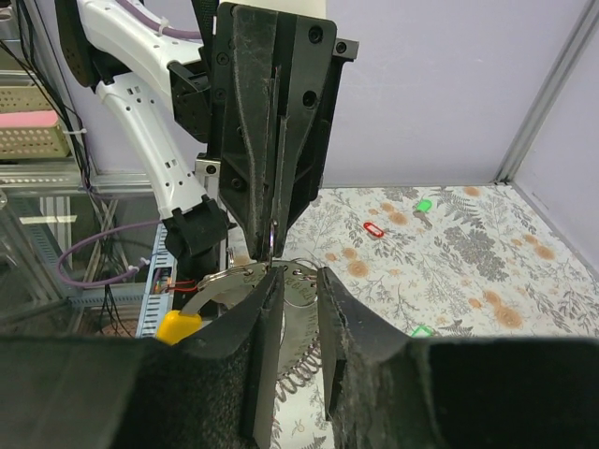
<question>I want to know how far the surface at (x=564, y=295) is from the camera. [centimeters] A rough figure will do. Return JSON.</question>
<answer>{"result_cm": 66}</answer>
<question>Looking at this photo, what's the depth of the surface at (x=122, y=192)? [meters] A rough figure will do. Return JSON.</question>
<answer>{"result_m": 0.79}</answer>
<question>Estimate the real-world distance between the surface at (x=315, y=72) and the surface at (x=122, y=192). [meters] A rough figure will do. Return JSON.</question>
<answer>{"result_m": 0.73}</answer>
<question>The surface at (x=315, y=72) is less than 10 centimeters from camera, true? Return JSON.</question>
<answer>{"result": false}</answer>
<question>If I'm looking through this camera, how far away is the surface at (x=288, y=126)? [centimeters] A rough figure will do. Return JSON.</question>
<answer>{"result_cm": 18}</answer>
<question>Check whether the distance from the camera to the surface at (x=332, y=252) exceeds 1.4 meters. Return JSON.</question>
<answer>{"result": false}</answer>
